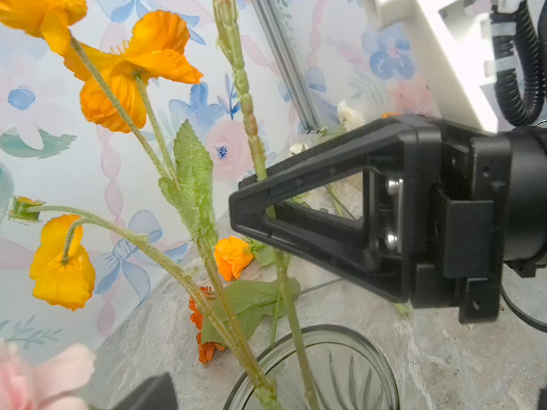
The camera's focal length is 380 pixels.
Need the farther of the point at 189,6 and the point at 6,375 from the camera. The point at 189,6 is further away.
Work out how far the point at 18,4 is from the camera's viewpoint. Its depth is about 19.6 centimetres.
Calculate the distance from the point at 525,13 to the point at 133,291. Just about 71.4 centimetres.
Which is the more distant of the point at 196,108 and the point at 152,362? Probably the point at 196,108.
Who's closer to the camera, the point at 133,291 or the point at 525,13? The point at 525,13, by the look of it.
